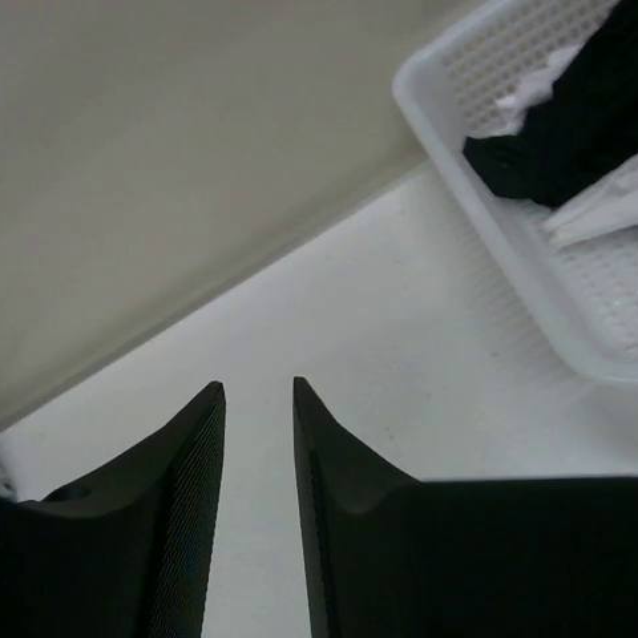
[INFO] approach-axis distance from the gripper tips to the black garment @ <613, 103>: 28.6 cm.
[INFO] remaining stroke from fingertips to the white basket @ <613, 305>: 17.0 cm.
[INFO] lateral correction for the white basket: Right.
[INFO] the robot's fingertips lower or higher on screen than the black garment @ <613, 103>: Lower.
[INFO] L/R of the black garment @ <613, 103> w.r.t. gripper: Right.
